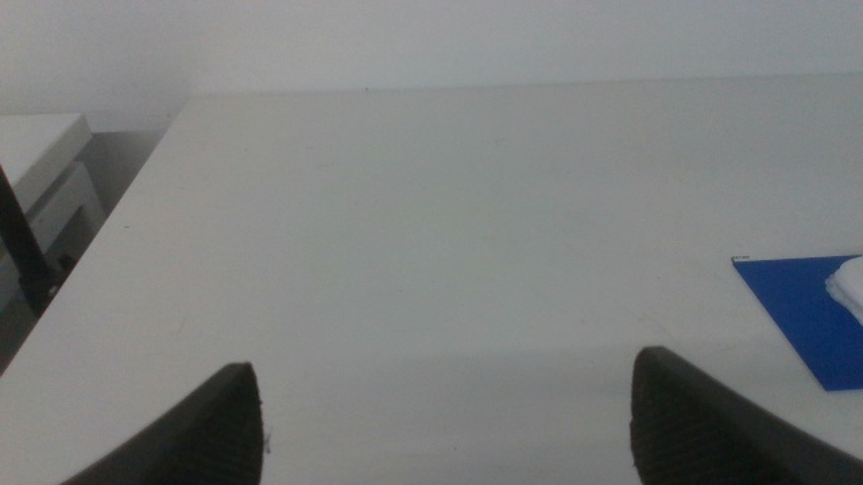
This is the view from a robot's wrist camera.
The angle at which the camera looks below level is 34 deg.
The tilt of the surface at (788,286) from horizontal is 1 deg.
